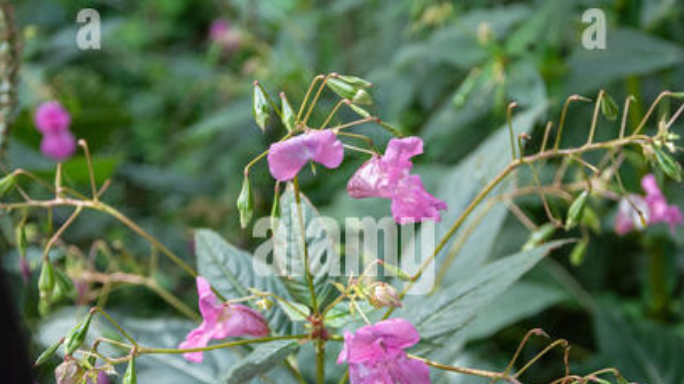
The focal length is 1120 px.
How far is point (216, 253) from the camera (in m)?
0.510
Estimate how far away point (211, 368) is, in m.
0.568
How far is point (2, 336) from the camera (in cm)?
28.1
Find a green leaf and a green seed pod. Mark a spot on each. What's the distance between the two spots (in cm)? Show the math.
Green leaf: at (469, 297), depth ≈ 45.6 cm
Green seed pod: at (246, 202), depth ≈ 41.5 cm
Offset across the image ≈ 9.4 cm
Depth offset = 45.6 - 41.5 = 4.1 cm
Total distance = √(offset across the image² + depth offset²) = √(9.4² + 4.1²) = 10.3 cm
